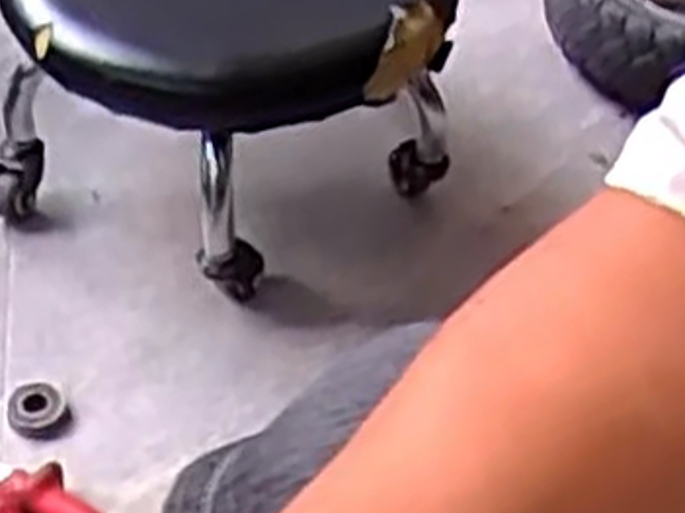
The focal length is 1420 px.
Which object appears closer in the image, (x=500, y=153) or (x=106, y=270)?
(x=106, y=270)

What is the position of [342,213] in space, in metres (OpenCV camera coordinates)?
(0.000, -0.033, 1.101)

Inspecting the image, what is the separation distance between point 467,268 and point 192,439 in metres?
0.259

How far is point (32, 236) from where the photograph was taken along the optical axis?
1.062m

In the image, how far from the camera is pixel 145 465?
36.61 inches

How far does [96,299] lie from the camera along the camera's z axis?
1026 millimetres

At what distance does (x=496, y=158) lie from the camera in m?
1.164

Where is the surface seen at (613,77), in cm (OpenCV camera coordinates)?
(22.2, -14.7, 115.9)

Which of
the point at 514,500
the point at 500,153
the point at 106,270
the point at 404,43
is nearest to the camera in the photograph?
the point at 514,500

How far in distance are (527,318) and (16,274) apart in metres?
0.754

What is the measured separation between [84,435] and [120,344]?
0.274 feet

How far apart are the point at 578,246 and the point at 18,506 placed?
60.3 centimetres

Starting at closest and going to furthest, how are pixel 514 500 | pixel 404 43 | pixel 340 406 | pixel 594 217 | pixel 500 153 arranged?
pixel 514 500 → pixel 594 217 → pixel 340 406 → pixel 404 43 → pixel 500 153

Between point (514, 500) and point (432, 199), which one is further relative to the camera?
point (432, 199)

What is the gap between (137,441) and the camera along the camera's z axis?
3.096 ft

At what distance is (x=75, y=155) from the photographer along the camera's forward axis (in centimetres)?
118.4

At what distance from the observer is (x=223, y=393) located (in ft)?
3.224

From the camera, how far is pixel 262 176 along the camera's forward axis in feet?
3.509

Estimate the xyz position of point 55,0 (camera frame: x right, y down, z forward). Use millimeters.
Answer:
(-189, -168, 944)

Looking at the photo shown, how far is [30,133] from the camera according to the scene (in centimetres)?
107.1

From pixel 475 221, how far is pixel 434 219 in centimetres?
3.2

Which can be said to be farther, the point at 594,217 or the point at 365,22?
the point at 365,22

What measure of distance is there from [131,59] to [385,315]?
0.268 meters
